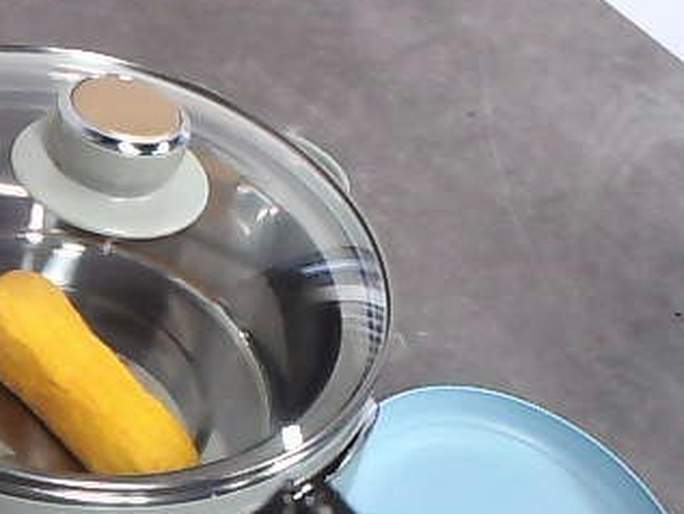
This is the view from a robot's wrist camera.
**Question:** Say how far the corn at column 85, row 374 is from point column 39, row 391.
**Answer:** 0.019 meters

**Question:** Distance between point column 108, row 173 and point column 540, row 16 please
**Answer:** 0.822 meters

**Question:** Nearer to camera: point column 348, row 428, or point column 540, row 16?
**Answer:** point column 348, row 428

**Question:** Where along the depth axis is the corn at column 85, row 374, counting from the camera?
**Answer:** 0.371 meters

